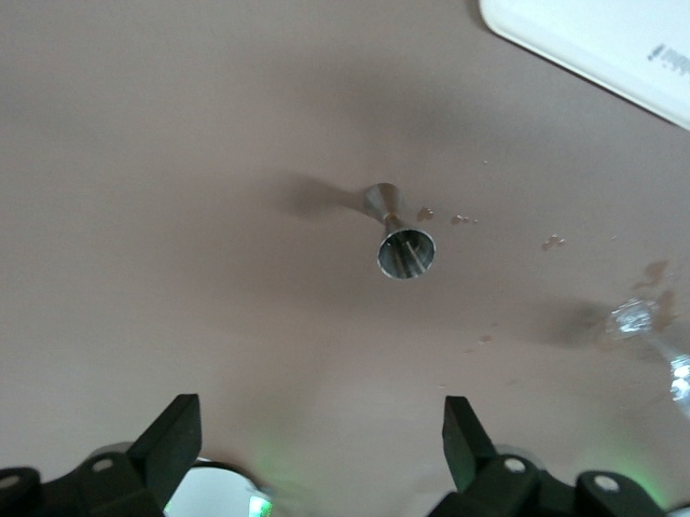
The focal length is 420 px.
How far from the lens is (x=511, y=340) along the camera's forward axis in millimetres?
573

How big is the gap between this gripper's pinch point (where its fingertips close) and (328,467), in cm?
56.2

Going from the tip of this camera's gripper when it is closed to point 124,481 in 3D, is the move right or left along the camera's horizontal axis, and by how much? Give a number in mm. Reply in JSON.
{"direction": "left", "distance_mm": 43}

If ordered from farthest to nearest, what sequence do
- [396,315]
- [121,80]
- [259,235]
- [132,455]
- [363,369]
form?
[363,369] → [396,315] → [259,235] → [121,80] → [132,455]

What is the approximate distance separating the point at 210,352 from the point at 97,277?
152 mm

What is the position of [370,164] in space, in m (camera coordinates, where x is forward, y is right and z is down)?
(0.415, 0.022, -0.098)

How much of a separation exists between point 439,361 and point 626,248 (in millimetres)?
276

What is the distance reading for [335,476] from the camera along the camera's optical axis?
0.675 meters

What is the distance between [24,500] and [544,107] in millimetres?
463

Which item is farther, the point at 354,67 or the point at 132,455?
the point at 354,67

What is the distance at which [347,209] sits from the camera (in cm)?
43.6

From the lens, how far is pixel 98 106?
352 mm

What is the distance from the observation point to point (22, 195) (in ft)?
1.246

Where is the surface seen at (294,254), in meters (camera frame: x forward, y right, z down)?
(0.455, -0.058, -0.009)

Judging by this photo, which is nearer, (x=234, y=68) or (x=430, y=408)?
(x=234, y=68)

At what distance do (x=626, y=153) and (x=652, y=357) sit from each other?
14.36 inches

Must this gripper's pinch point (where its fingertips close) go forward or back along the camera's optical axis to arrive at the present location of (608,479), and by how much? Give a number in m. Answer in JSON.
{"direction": "back", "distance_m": 0.069}

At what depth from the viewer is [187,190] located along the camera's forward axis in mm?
400

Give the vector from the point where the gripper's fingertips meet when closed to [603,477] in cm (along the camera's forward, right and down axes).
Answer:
(-6.7, 7.0, -1.2)

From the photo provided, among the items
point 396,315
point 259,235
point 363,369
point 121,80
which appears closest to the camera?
point 121,80

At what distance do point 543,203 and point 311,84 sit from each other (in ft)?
0.936

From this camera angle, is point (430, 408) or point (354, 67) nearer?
point (354, 67)

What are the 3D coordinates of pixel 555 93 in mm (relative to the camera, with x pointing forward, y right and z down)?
(404, 202, -166)

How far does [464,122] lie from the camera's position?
0.406 metres

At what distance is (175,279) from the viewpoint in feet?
1.471

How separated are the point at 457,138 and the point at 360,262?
166mm

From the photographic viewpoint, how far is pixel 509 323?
1.822ft
